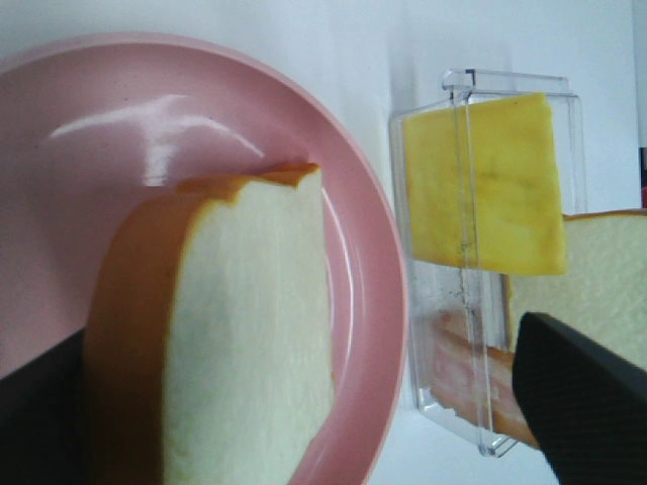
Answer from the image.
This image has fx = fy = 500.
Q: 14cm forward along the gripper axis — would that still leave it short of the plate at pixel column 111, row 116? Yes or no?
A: No
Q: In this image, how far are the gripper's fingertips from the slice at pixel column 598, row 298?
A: 25.0cm
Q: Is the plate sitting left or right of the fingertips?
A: Left
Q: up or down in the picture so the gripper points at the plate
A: Up
